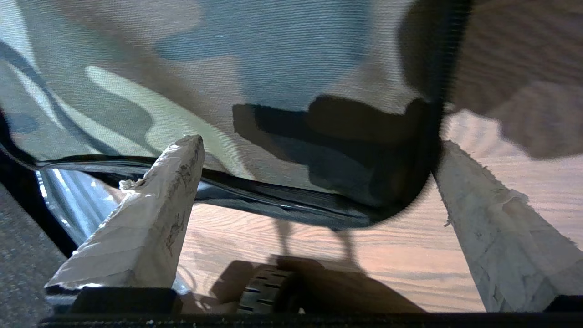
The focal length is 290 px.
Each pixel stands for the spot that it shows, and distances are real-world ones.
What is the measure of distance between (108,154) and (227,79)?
0.133 m

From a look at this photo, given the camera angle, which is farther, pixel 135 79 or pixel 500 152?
pixel 500 152

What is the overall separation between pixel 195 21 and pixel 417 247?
0.355 metres

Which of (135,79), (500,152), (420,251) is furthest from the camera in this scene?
(420,251)

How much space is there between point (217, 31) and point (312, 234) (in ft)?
1.134

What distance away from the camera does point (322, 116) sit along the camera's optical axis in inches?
5.56

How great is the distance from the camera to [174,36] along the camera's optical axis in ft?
0.460

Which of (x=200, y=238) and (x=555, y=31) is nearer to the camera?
(x=555, y=31)

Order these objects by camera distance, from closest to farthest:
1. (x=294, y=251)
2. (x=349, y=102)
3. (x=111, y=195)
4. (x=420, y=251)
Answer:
(x=349, y=102)
(x=420, y=251)
(x=294, y=251)
(x=111, y=195)

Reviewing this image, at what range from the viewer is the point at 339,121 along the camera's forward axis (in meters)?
0.140

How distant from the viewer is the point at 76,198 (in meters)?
0.559

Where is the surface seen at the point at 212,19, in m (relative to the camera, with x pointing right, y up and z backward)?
(-0.036, 0.064, -0.130)

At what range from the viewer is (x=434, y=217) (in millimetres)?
340

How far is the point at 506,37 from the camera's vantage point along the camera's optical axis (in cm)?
22.8

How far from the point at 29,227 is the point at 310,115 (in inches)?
25.22

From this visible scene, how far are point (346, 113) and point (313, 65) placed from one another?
2.6 cm

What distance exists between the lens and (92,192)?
22.54 inches

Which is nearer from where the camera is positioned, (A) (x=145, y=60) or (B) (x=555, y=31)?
(A) (x=145, y=60)

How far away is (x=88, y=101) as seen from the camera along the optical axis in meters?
0.190

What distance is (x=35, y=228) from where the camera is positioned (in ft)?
1.777

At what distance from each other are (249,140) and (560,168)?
11.12 inches

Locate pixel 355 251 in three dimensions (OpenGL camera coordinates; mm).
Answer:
(87, -122, -418)

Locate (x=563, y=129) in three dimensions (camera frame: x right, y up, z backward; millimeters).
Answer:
(227, 30, -247)
